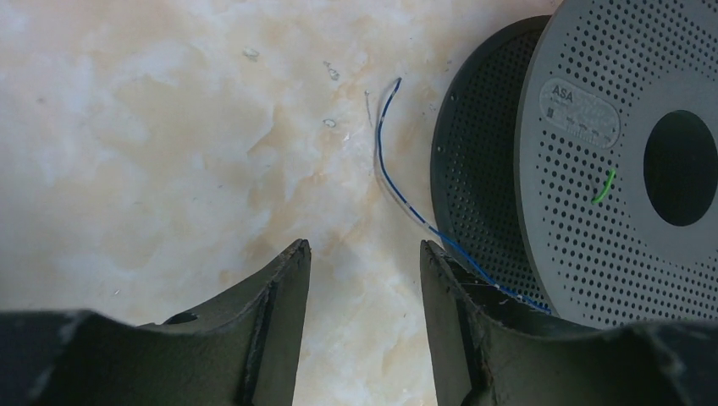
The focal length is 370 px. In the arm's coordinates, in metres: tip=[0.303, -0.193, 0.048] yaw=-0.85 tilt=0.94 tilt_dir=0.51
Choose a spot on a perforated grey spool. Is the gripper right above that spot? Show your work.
Perforated grey spool: pixel (624, 68)
Spot straight below the gripper: (345, 244)
Offset right in the image ≈ 0.106 m
Offset up in the image ≈ 0.078 m
Image right, in the arm's axes = (cos(yaw), sin(yaw)) = (cos(-0.85), sin(-0.85)) = (0.660, -0.751)
Image up, in the arm's axes = (-sin(yaw), cos(yaw)) = (0.751, 0.660)
Move = offset right × image right + offset up × image up = 0.106 × (0.660, -0.751) + 0.078 × (0.751, 0.660) = (0.129, -0.028) m
Target = tip + move = (0.303, -0.193) + (0.129, -0.028) = (0.432, -0.221) m
Length of the move = √(0.129² + (-0.028)²) = 0.132 m
Lined up (within 0.02 m)? 0.132 ≥ 0.02, so no
